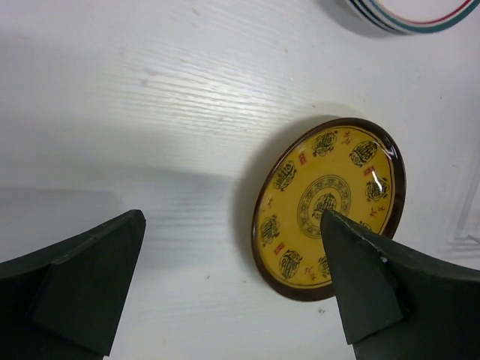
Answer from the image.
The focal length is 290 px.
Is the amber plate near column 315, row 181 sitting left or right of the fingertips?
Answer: right
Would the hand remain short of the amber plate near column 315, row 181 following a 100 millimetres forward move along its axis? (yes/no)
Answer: no
